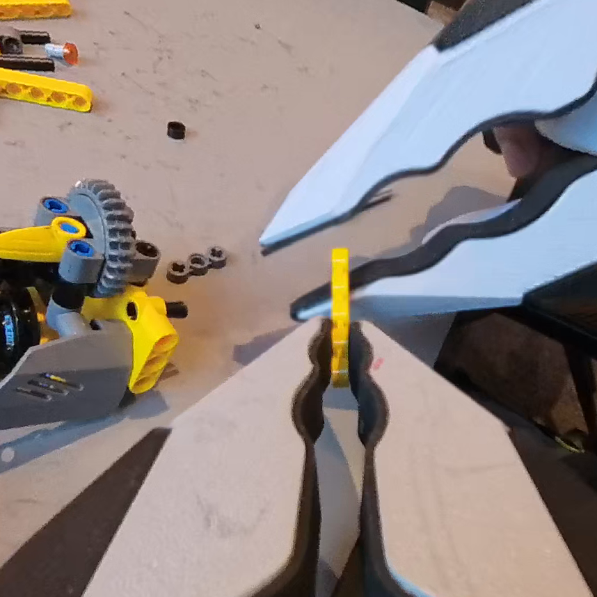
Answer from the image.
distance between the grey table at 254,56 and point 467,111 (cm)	21.1
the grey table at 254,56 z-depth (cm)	32.6
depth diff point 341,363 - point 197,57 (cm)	-17.9
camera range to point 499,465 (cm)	8.2
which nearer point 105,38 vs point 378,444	point 378,444
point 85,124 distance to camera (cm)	25.0
